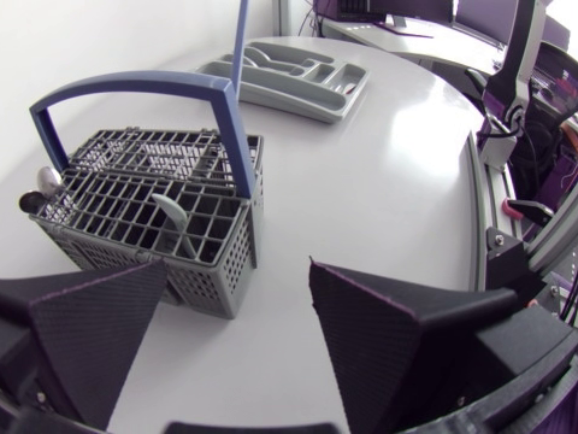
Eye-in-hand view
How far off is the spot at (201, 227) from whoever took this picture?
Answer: 19.0cm.
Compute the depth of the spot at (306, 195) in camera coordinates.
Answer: 37.1cm.
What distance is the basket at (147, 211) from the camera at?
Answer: 19.5cm.
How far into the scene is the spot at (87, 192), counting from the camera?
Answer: 19.9cm.
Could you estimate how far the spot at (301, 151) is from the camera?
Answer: 43.1cm.
